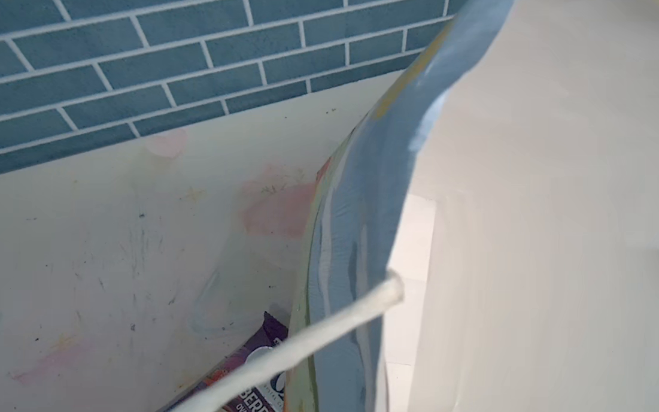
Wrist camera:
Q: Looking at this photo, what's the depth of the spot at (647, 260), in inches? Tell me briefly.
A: From the viewpoint of this photo, the spot at (647, 260) is 7.0 inches away.
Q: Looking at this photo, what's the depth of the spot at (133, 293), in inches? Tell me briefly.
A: From the viewpoint of this photo, the spot at (133, 293) is 17.6 inches away.
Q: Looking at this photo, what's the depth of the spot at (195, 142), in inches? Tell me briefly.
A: From the viewpoint of this photo, the spot at (195, 142) is 22.3 inches away.
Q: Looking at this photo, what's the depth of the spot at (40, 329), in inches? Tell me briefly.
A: From the viewpoint of this photo, the spot at (40, 329) is 17.1 inches away.
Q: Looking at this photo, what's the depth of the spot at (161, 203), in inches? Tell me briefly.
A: From the viewpoint of this photo, the spot at (161, 203) is 20.2 inches away.
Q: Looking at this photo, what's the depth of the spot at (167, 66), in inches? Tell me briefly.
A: From the viewpoint of this photo, the spot at (167, 66) is 21.7 inches away.
